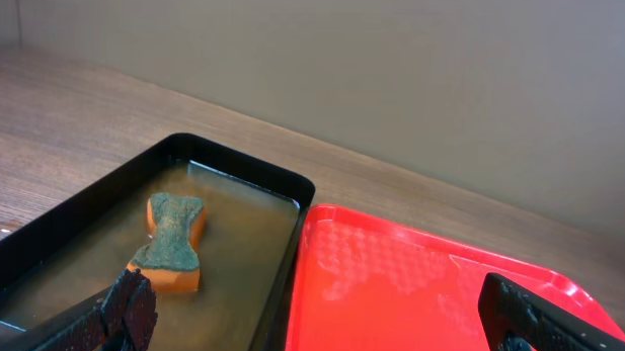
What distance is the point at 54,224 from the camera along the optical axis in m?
0.250

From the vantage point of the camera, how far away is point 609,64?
53.6cm

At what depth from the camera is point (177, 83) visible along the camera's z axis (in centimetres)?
58.5

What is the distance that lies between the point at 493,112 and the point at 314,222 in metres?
0.413

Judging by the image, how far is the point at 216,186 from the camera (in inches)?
15.48

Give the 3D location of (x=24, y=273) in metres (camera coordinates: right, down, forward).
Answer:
(-0.207, 0.071, 0.237)

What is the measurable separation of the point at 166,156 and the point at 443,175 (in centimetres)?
50.8

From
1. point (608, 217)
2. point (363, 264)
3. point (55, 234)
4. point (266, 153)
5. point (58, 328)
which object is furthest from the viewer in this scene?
point (608, 217)

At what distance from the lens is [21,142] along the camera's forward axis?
0.359 m

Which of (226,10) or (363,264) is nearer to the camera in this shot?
(363,264)

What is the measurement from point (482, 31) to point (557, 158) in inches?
11.88

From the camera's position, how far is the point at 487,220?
566 mm

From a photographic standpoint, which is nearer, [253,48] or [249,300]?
[249,300]

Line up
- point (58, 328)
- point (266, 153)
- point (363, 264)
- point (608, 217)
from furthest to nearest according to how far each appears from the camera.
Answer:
point (608, 217), point (266, 153), point (363, 264), point (58, 328)

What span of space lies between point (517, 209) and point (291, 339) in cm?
58.0

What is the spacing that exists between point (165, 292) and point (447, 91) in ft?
1.729

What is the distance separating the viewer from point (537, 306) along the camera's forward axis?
0.071m

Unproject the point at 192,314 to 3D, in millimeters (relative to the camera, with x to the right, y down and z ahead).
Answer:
(-92, 106, 252)

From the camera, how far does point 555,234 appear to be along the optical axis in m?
0.606

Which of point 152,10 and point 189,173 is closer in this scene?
point 189,173

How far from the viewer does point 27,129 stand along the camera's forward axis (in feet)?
1.240

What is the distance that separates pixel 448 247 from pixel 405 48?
0.324 meters

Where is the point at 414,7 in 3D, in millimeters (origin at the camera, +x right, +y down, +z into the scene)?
(159, -262, 507)
